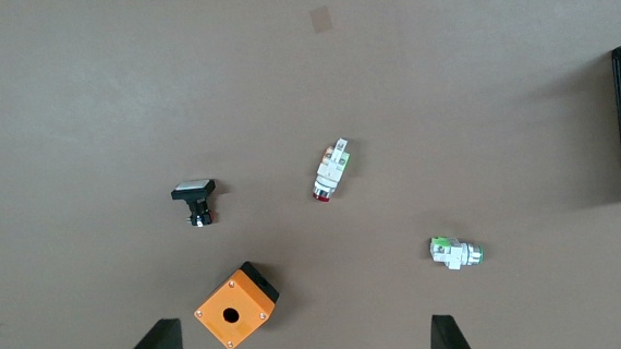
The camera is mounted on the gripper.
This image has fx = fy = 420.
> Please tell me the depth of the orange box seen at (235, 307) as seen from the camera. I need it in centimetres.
55.1 centimetres
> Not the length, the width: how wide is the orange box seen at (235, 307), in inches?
3.7 inches
